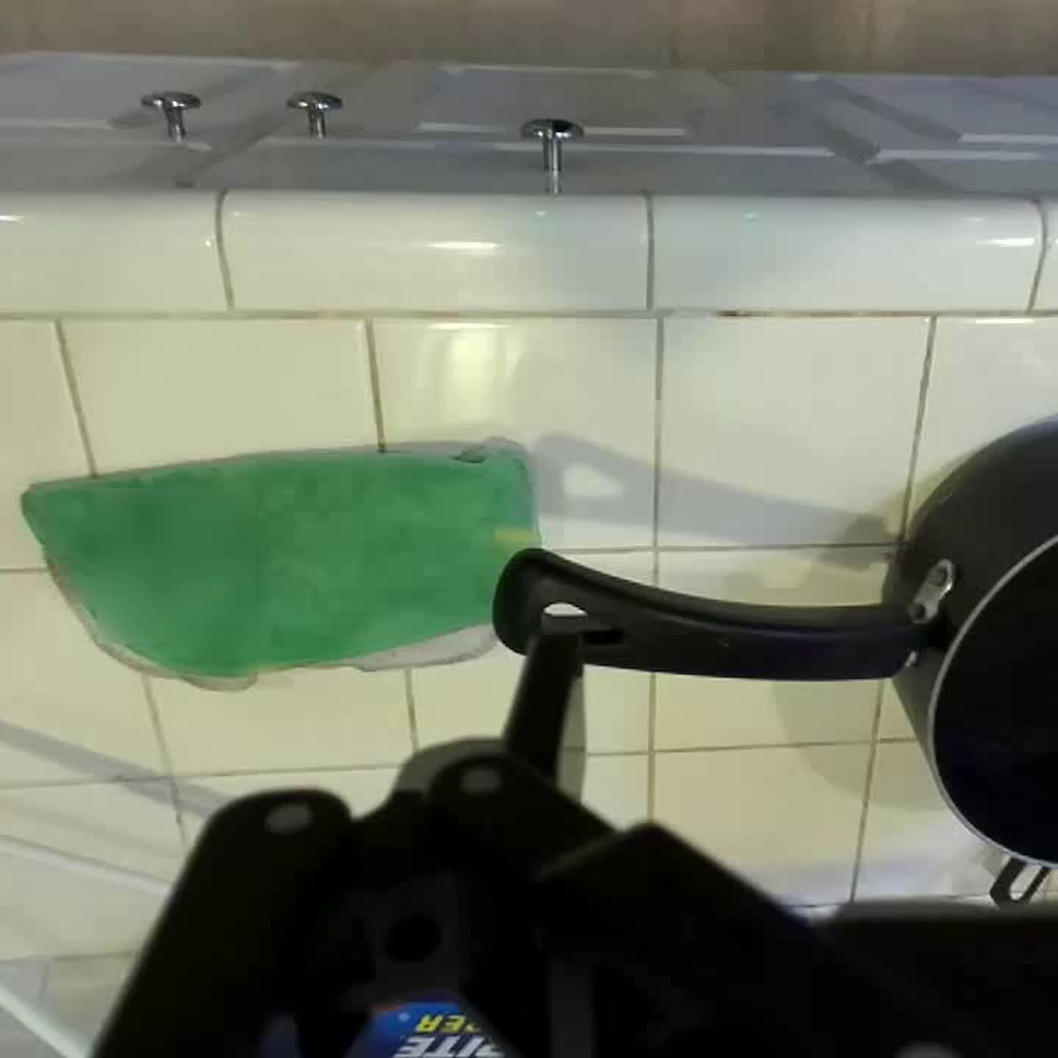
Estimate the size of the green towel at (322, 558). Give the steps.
Real span ≈ 19.7 cm
Edges: (65, 592), (535, 531)
Apparent span = √((535 - 65)² + (592 - 531)²) = 474 px
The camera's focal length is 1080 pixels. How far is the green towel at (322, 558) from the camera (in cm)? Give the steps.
Depth = focal length × real span / apparent span = 1080 × 19.7 / 474 = 44.9 cm
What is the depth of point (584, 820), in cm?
10.7
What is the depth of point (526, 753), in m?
0.126
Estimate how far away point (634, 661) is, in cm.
35.9
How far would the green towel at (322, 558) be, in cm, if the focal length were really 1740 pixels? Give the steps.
Depth = focal length × real span / apparent span = 1740 × 19.7 / 474 = 72.3 cm
